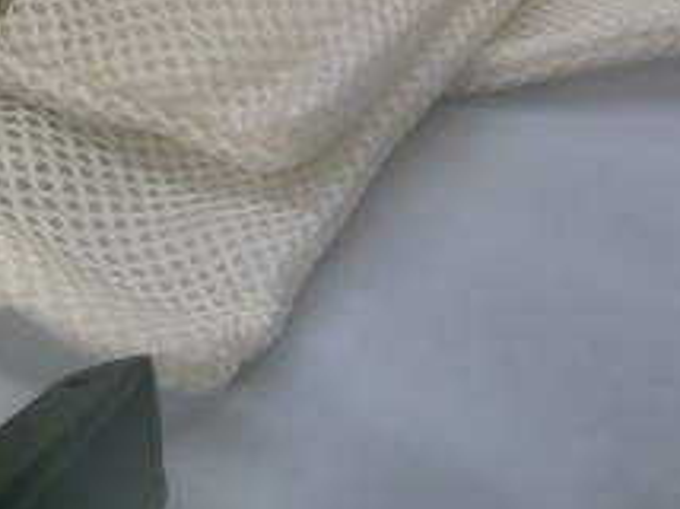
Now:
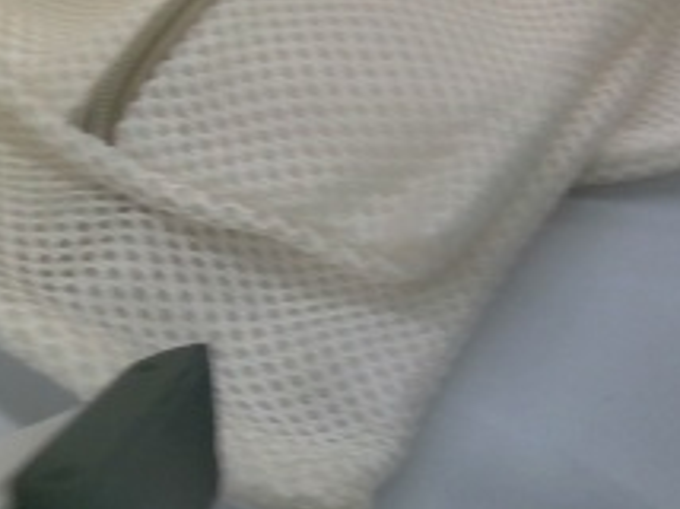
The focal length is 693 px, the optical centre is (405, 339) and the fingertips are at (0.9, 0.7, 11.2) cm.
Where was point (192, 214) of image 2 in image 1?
[73, 109]
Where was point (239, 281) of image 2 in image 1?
[122, 176]
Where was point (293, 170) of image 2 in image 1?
[169, 62]
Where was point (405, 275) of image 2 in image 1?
[277, 161]
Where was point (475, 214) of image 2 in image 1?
[341, 103]
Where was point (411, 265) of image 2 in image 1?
[282, 151]
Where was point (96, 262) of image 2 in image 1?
out of view
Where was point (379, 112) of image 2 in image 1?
[251, 6]
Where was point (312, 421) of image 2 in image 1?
[191, 300]
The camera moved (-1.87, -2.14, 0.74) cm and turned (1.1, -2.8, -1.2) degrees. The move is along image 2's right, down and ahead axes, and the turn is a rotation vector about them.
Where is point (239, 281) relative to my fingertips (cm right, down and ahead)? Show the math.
Match in image 1: (122, 176)
Lens distortion: small
Without the rotation = (122, 176) rotated by (-1.1, 2.8, 1.2) degrees = (165, 187)
Parallax in y = 187 - 281 = -94 px
Pixels from centre = 187 - 339 = -152 px
Depth = (focal length * move down - pixels from centre * move ahead) / parallax = (693 * (-2.14) - (-152) * 0.74) / (-94) = (-1483.02 - (-112.48)) / (-94) = -1370.54 / (-94) = 14.6 cm
Right of the camera = (x - centre x) * depth / focal length = (239 - 405) * 14.6 / 693 = -3.5 cm
Down from the camera = (y - centre y) * depth / focal length = (281 - 339) * 14.6 / 693 = -1.2 cm
From the fingertips = (right, down, depth) - fingertips = (-3.5, -1.2, 14.6) - (0.9, 0.7, 11.2) = (-4.4, -1.9, 3.4) cm
Is that point where the fingertips would close? no
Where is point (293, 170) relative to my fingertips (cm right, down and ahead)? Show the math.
Match in image 1: (169, 62)
Lens distortion: small
Without the rotation = (169, 62) rotated by (-1.1, 2.8, 1.2) degrees = (213, 77)
Parallax in y = 77 - 170 = -93 px
Pixels from centre = 77 - 339 = -262 px
Depth = (focal length * move down - pixels from centre * move ahead) / parallax = (693 * (-2.14) - (-262) * 0.74) / (-93) = (-1483.02 - (-193.88)) / (-93) = -1289.14 / (-93) = 13.9 cm
Right of the camera = (x - centre x) * depth / focal length = (293 - 405) * 13.9 / 693 = -2.2 cm
Down from the camera = (y - centre y) * depth / focal length = (170 - 339) * 13.9 / 693 = -3.4 cm
From the fingertips = (right, down, depth) - fingertips = (-2.2, -3.4, 13.9) - (0.9, 0.7, 11.2) = (-3.1, -4.1, 2.7) cm
Is that point where the fingertips would close? no
